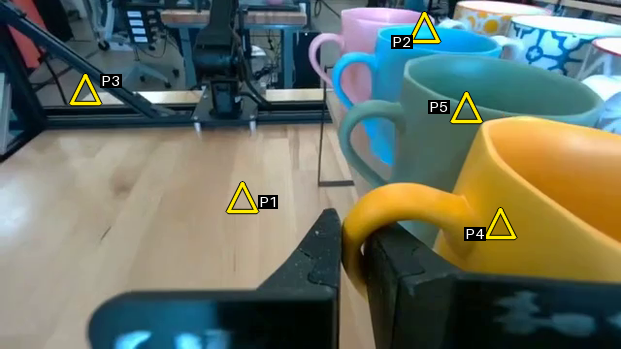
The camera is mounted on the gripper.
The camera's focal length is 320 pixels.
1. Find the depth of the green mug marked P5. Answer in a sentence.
In camera coordinates, the green mug marked P5 has a depth of 13.2 cm.
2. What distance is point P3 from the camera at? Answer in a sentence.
The range from the camera to point P3 is 277.2 cm.
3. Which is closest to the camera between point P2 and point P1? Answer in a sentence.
Point P2 and point P1 differ in depth, and the closer of them is point P2.
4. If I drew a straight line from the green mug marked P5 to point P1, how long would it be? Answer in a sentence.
The vector from the green mug marked P5 to point P1 has a length of 36.2 cm.
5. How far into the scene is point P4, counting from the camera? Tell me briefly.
From the lens, point P4 is about 7.8 cm away.
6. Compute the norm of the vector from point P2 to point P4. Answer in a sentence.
The real-world distance between point P2 and point P4 is approximately 23.5 cm.
